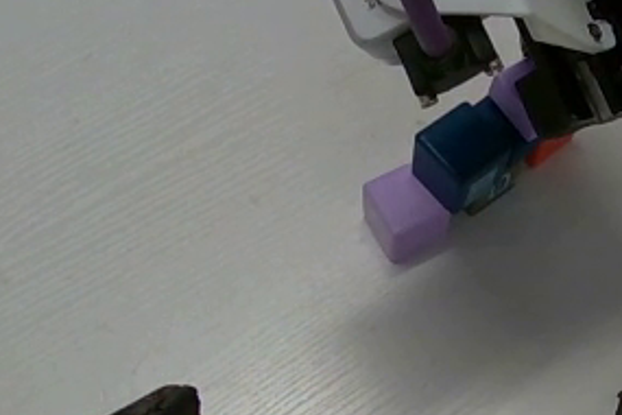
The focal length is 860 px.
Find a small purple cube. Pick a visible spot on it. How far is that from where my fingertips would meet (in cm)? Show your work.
Where the fingertips would meet: at (402, 408), depth ≈ 14.9 cm
Small purple cube: at (402, 215), depth ≈ 37.4 cm
Ahead = object depth − fingertip depth = 37.4 − 14.9 = 22.5 cm
Right of the fingertips ≈ -0.8 cm
Down from the fingertips ≈ -5.9 cm
Total distance = √(ahead² + right² + down²) = √(22.5² + (-0.8)² + (-5.9)²) = 23.3 cm
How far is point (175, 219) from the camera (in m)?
0.399
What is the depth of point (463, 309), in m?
0.393
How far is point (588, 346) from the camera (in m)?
0.391
